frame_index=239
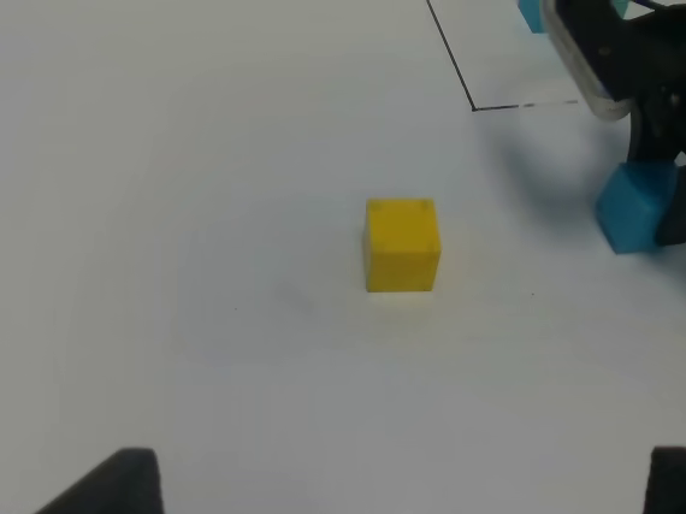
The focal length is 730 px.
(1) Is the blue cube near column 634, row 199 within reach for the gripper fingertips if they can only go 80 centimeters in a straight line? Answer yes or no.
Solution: yes
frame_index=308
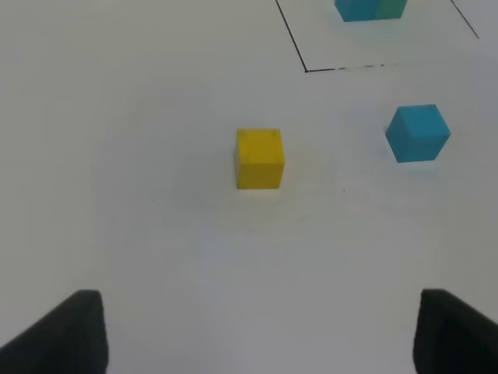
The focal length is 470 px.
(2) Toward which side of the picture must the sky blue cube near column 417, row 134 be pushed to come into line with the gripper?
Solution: left
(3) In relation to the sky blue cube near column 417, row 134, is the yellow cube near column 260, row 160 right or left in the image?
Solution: left
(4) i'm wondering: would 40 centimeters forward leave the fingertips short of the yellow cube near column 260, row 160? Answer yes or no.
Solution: no
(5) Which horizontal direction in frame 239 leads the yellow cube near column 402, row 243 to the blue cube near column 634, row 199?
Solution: right
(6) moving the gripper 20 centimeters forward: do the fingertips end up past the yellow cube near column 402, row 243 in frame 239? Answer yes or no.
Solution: no
